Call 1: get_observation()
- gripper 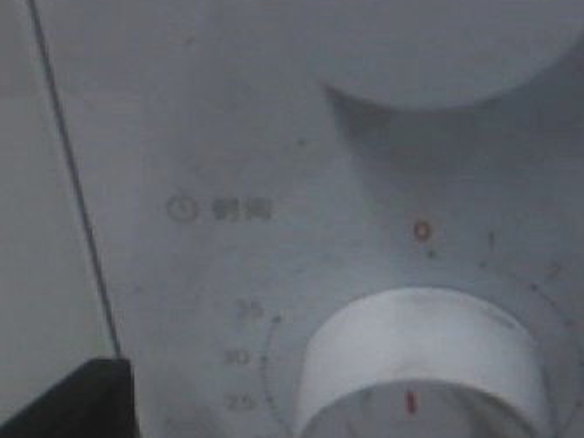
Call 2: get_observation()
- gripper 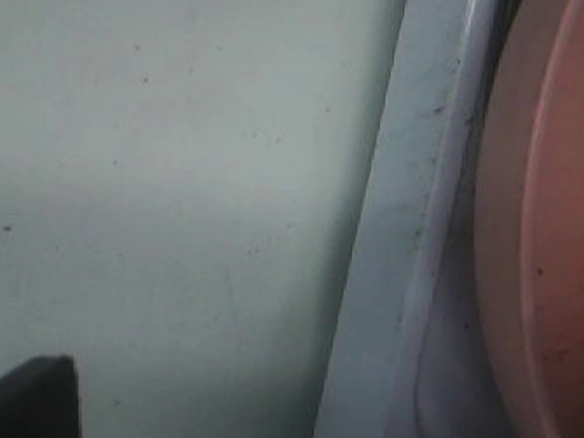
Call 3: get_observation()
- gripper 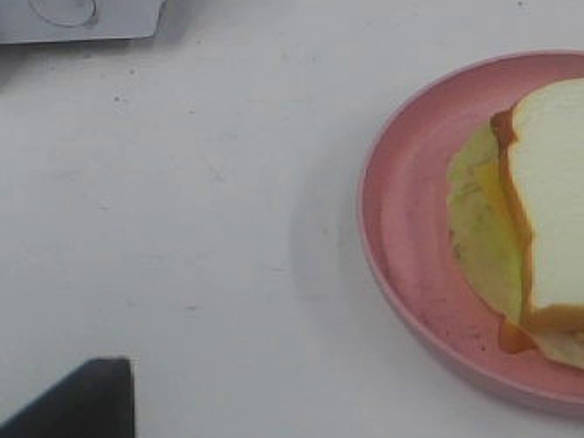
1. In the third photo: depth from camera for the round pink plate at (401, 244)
about 42.3 centimeters
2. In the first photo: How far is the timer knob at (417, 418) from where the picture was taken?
about 11.5 centimeters
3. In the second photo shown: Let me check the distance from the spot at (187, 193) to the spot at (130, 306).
about 3.2 centimeters
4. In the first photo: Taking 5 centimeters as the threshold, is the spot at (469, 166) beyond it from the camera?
yep
